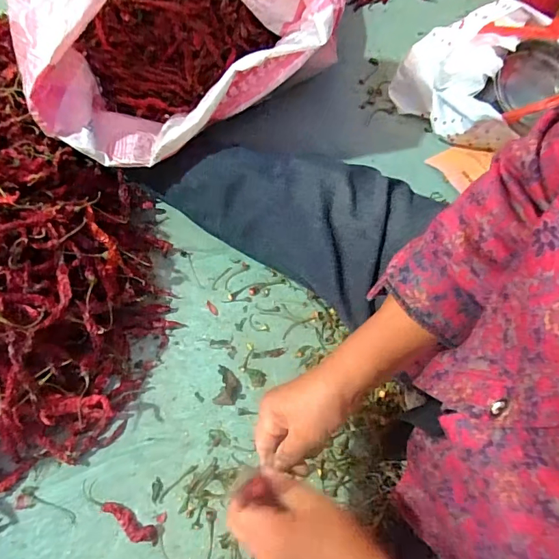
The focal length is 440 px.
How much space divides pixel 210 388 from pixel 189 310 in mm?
115

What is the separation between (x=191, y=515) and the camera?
476mm

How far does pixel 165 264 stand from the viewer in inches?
25.20

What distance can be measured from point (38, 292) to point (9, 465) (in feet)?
0.71

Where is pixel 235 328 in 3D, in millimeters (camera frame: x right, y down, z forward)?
(-60, 66, 589)

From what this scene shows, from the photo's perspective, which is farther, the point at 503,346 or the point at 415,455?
the point at 415,455

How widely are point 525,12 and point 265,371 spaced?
0.59 meters

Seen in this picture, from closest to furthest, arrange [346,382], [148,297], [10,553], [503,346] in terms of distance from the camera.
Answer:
[503,346] → [346,382] → [10,553] → [148,297]

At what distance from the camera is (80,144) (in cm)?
54.6

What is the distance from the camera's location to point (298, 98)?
2.547 ft

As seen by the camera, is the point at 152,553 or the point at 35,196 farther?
the point at 35,196

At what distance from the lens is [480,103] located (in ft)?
2.21

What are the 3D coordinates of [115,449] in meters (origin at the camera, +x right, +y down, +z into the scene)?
(-0.198, 0.205, 0.511)

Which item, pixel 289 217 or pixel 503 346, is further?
pixel 289 217

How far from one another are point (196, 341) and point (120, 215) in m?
0.21

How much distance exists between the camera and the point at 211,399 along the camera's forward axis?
54.2 cm

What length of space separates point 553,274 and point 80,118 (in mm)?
550

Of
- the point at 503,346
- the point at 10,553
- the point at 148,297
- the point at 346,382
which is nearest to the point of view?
the point at 503,346

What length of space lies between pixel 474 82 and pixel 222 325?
0.50 m

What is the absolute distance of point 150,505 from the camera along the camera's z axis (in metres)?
0.48

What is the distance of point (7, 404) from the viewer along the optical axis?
0.45m

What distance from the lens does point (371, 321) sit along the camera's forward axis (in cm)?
37.0

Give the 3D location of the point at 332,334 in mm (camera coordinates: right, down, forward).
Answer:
(66, 73, 583)
